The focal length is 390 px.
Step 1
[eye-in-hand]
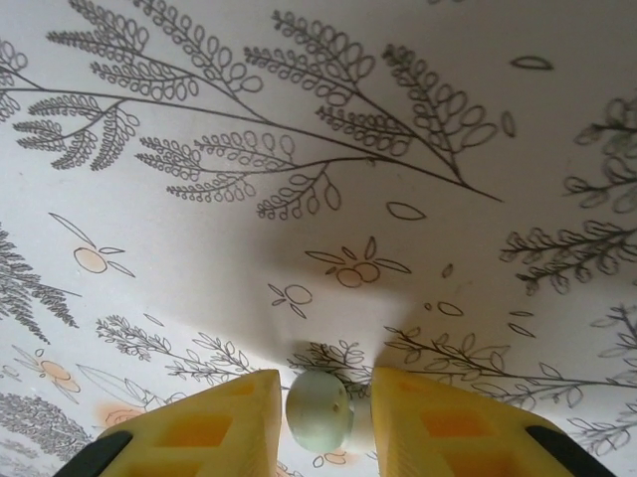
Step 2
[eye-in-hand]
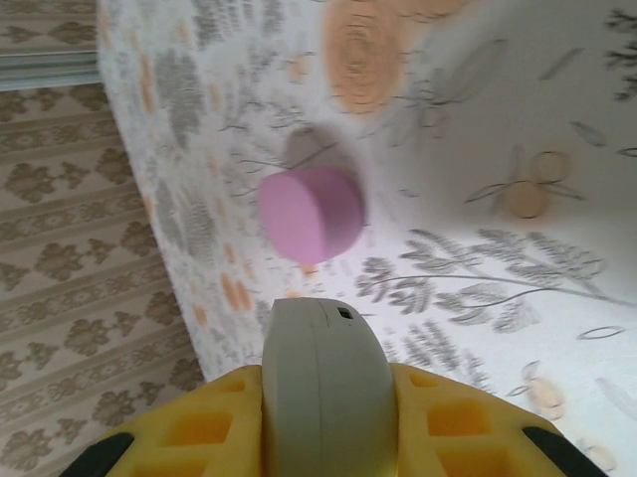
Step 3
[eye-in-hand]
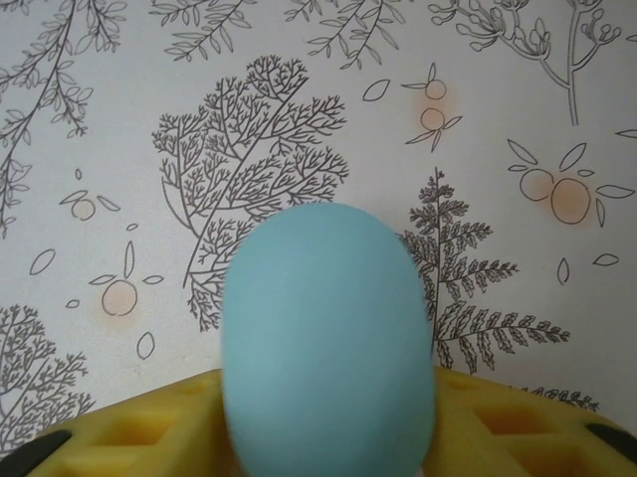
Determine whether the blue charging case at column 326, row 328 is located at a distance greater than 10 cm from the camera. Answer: no
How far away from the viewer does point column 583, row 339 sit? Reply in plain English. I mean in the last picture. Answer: Roughly 9.9 cm.
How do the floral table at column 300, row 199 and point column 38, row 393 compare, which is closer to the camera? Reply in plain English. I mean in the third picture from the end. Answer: The floral table at column 300, row 199 is nearer.
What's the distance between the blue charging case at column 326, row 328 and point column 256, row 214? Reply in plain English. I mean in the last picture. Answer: Just about 4.2 cm.
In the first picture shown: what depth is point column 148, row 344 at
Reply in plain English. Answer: 10.9 cm or so.
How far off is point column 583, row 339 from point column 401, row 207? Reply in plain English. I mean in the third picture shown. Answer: 5.8 cm
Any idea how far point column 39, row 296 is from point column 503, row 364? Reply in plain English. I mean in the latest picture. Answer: 11.9 cm
